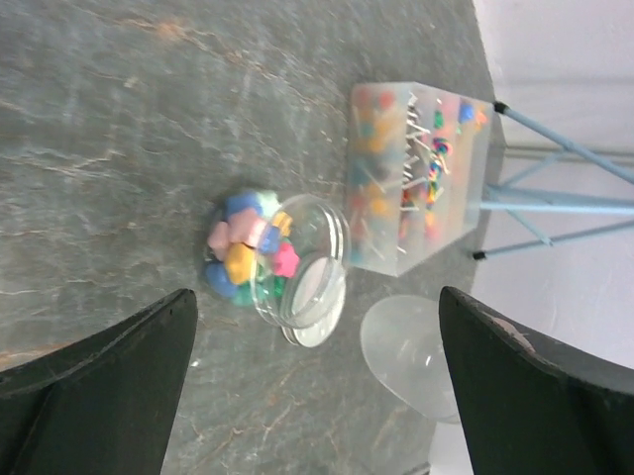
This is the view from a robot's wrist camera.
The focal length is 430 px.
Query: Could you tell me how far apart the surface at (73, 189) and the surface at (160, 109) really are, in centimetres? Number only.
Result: 6.2
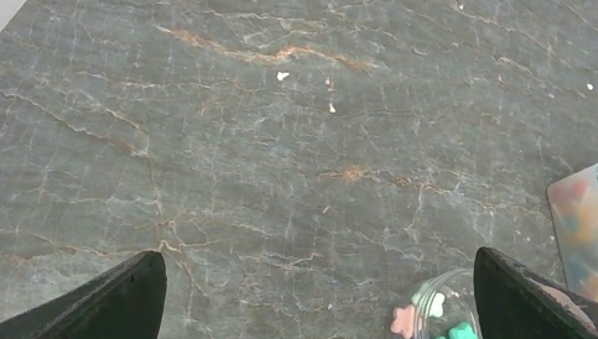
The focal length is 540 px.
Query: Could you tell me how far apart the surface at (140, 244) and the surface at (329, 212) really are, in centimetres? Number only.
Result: 13.8
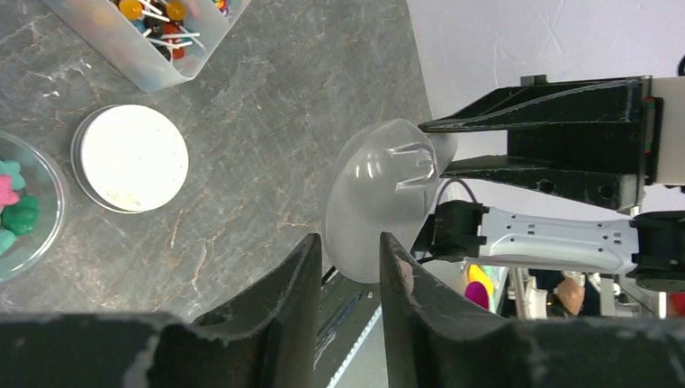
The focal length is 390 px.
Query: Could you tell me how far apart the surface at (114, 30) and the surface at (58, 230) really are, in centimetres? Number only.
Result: 14.0
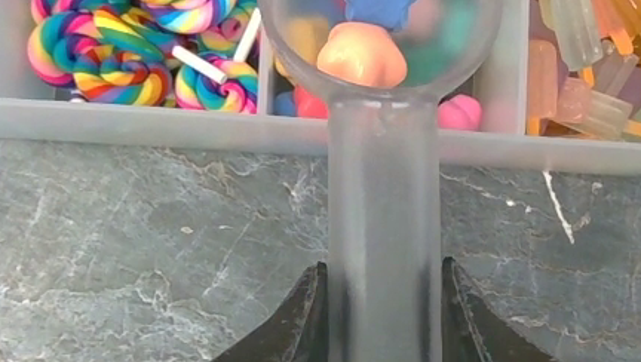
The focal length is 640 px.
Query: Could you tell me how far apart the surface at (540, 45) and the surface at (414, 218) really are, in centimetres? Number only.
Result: 10.2
